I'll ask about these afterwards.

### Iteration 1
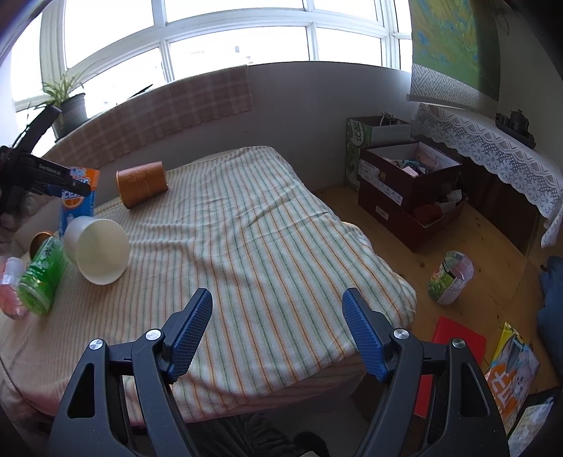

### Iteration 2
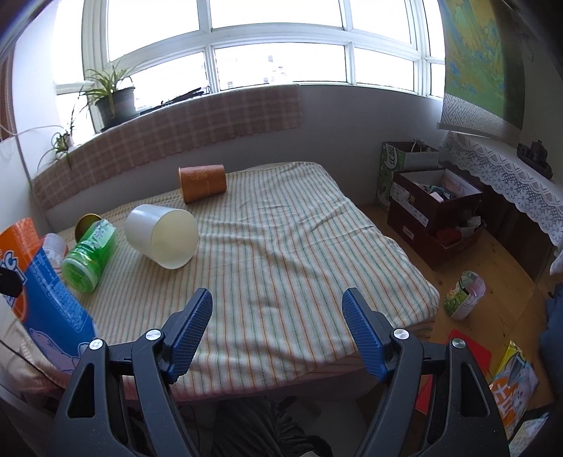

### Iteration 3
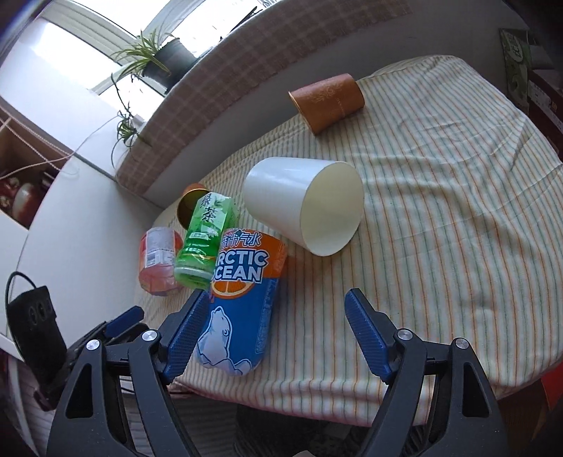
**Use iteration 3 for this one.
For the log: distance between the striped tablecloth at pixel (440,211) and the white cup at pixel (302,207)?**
11.2 centimetres

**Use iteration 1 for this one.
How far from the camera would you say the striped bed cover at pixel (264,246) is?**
21.0 centimetres


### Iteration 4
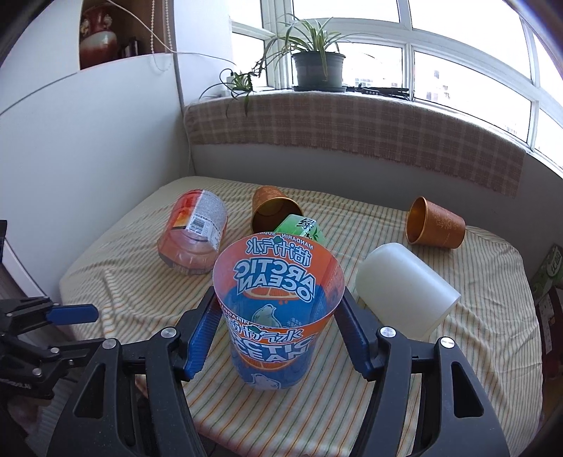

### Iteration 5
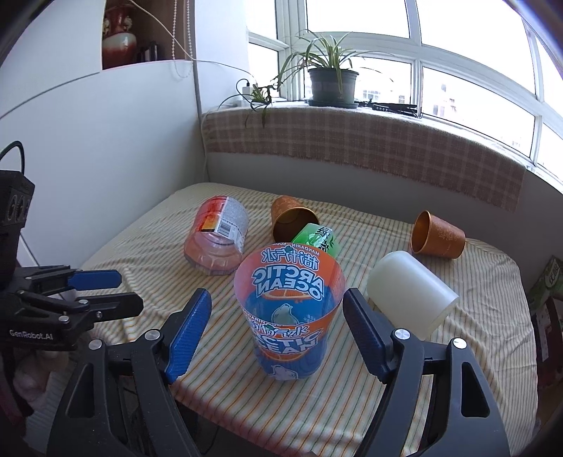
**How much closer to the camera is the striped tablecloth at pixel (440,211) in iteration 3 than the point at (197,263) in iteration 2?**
12.5 centimetres

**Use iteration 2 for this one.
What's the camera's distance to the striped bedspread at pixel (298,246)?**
26.4 centimetres

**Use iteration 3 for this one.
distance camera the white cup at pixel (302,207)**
13.5 centimetres

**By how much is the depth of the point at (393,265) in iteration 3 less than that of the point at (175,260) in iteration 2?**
9.9 centimetres

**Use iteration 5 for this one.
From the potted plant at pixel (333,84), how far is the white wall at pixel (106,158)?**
59.9 centimetres

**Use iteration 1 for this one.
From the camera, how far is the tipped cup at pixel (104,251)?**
18.5 centimetres

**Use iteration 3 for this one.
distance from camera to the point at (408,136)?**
17.8 centimetres

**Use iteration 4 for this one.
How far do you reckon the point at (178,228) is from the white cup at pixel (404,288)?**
23.3 centimetres

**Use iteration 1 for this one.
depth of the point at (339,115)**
57.7 centimetres

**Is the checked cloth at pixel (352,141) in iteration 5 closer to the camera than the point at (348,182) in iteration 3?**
no

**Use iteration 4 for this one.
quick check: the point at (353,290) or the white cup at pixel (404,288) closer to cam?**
the white cup at pixel (404,288)

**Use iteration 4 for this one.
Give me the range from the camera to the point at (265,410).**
13.9 centimetres

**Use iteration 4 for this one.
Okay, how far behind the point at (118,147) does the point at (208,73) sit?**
16.1 centimetres

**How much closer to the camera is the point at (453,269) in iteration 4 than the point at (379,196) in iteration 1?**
29.9 centimetres

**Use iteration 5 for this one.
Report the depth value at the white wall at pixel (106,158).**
37.2 centimetres

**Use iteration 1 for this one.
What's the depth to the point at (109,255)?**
19.1 centimetres

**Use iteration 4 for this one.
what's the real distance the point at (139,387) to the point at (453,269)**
41.5 centimetres

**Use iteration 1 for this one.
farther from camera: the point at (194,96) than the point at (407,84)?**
no

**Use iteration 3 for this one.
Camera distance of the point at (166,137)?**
47.0 centimetres

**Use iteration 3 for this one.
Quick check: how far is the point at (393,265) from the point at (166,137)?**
56.7 centimetres

